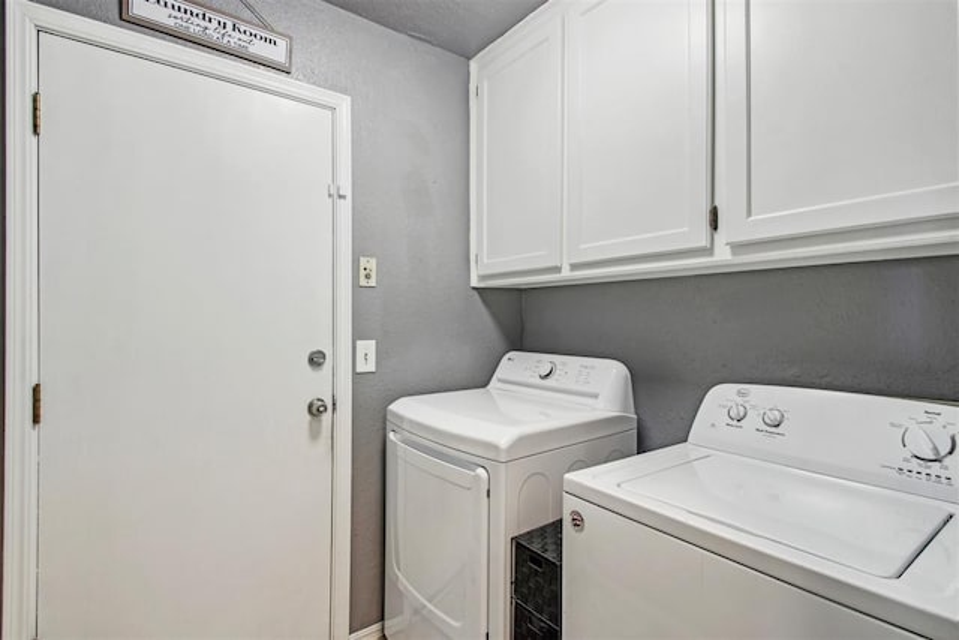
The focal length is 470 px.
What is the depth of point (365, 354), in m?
1.840
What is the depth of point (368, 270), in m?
1.838
